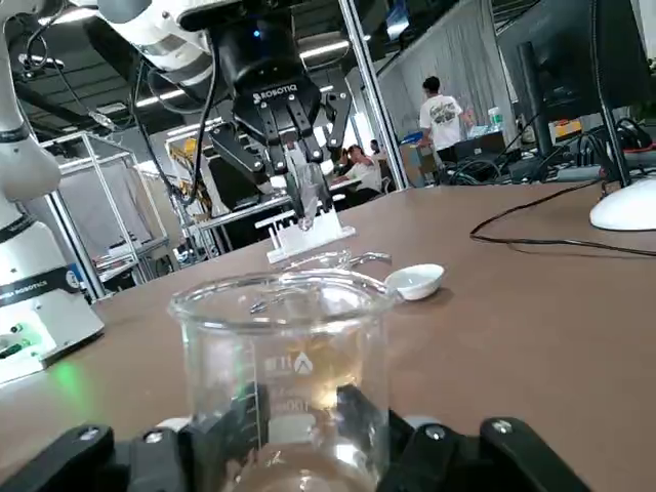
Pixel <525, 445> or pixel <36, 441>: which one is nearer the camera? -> pixel <525, 445>
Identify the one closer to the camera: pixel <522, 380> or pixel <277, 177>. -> pixel <522, 380>
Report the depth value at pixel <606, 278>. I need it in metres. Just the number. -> 0.343
